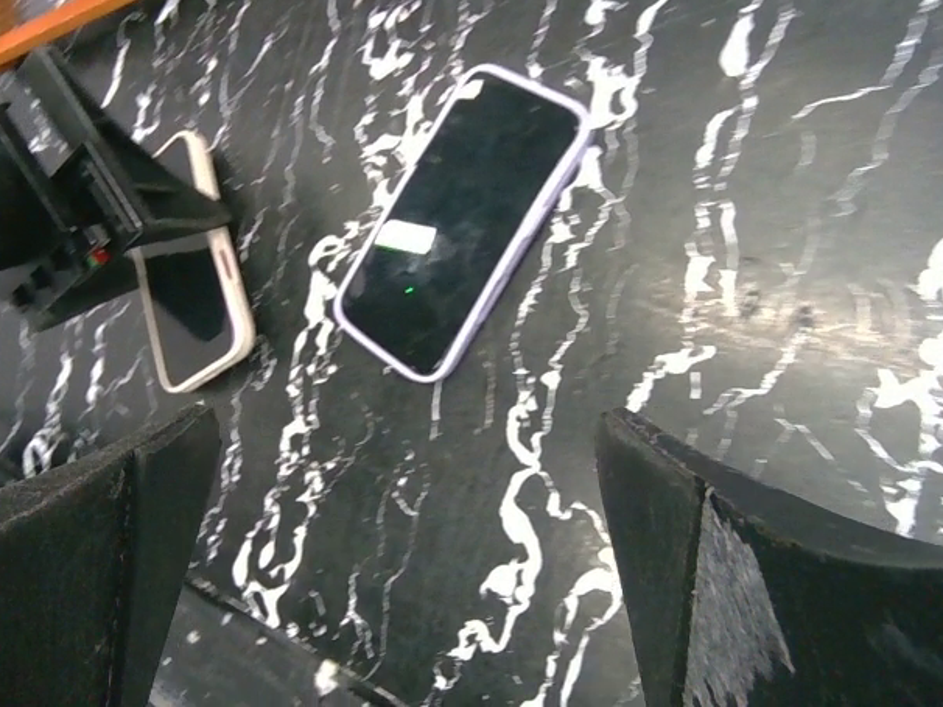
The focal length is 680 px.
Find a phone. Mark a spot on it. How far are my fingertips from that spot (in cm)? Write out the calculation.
Where the fingertips would meet: at (402, 420), depth ≈ 14.9 cm
Phone: at (489, 173), depth ≈ 32.6 cm
Ahead = object depth − fingertip depth = 32.6 − 14.9 = 17.7 cm
Right of the fingertips ≈ 3.2 cm
Down from the fingertips ≈ -9.8 cm
Straight-line distance = √(ahead² + right² + down²) = √(17.7² + 3.2² + (-9.8)²) = 20.5 cm
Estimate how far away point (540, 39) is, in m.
0.33
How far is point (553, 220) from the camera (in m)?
0.32
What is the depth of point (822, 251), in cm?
27.0
